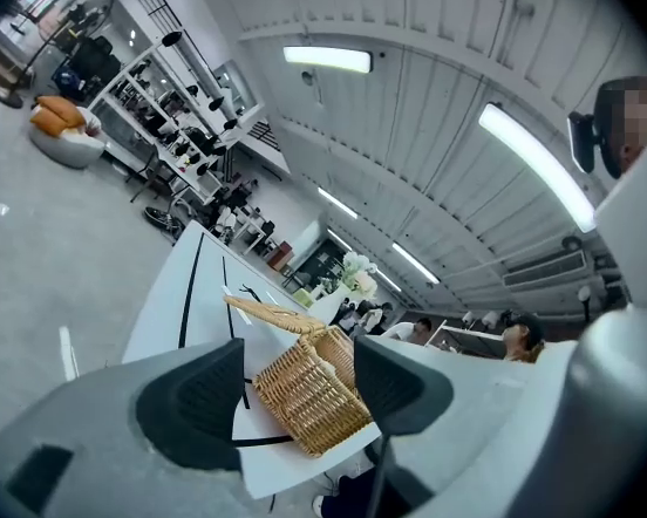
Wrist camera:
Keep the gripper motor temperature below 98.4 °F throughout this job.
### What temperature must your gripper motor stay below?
The gripper motor must stay below 98.4 °F.

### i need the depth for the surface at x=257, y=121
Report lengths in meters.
about 3.02 metres

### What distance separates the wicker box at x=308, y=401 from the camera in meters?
about 0.17 metres

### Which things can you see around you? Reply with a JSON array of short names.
["wicker basket", "white table", "black gripper fingers", "white flowers", "ceiling lights", "orange cushion", "people", "shelving"]

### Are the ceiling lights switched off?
No, they're lit.

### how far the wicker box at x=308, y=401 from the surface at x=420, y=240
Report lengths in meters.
about 4.02 metres

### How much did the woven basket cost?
I can't tell the basket's price from a photo.

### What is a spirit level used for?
A spirit level is used to check whether a surface is perfectly horizontal or vertical.

